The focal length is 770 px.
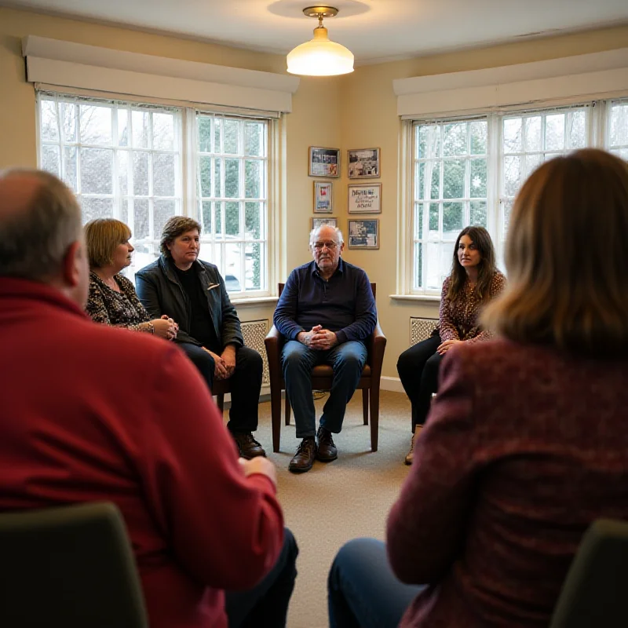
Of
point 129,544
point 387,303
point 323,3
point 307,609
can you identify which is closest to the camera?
point 129,544

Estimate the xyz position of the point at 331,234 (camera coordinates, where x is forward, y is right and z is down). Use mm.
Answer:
(4508, 104, -467)

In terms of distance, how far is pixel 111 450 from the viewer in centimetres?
107

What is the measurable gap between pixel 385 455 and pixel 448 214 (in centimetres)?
215

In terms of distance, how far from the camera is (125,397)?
1.07m

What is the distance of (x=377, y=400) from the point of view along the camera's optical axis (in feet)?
13.9

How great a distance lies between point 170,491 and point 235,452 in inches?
5.3

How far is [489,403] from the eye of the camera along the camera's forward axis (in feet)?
3.50

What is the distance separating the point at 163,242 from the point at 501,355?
337 centimetres

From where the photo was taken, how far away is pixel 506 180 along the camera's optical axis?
539 cm

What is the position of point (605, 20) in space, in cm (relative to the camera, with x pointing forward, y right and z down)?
(470, 178, -179)

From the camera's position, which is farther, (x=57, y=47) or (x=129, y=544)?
(x=57, y=47)

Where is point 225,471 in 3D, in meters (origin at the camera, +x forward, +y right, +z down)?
(1.12, -0.13, 0.23)

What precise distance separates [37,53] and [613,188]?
4086 mm

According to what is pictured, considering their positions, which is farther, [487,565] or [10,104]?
[10,104]

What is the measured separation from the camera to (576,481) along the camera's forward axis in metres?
1.04

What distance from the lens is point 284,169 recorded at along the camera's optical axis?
225 inches

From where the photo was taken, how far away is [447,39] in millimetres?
5184

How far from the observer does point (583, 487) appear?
1.04 metres

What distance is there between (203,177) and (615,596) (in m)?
4.72

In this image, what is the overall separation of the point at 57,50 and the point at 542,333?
4145 mm

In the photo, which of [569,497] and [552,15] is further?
[552,15]

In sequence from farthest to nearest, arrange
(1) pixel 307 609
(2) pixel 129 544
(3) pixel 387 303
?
(3) pixel 387 303
(1) pixel 307 609
(2) pixel 129 544
